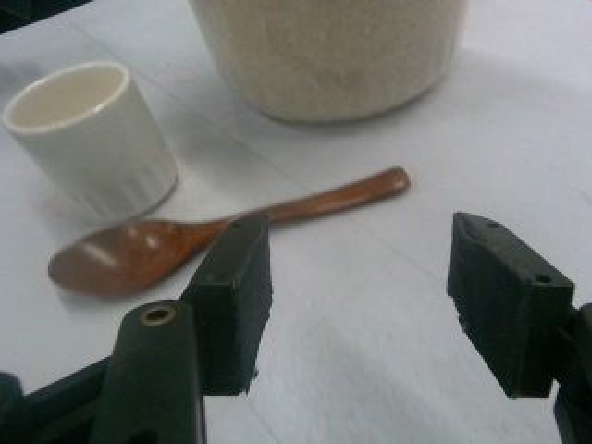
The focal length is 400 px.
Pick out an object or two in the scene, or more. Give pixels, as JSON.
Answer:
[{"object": "spoon", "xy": [211, 237]}]

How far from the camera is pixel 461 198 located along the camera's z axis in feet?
0.663

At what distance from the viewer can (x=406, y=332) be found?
0.533ft

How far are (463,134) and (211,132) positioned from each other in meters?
0.168

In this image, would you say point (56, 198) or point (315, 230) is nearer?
point (315, 230)

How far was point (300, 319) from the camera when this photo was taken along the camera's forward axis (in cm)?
17.6

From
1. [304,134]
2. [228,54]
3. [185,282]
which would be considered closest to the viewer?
[185,282]

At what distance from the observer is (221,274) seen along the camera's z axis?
0.246ft

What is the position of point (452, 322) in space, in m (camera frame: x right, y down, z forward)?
(0.064, 0.041, 0.161)

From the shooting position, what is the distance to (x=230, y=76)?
10.18 inches

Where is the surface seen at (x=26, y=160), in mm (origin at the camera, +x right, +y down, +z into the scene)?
(-194, -45, 305)

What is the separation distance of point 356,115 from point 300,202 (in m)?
0.069

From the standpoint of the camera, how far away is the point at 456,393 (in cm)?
14.3

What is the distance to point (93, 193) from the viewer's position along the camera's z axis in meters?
0.217

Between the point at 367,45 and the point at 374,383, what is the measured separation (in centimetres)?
16.2

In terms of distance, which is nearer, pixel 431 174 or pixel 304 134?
pixel 431 174

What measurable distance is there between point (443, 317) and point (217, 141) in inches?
7.35

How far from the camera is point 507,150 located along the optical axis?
219mm
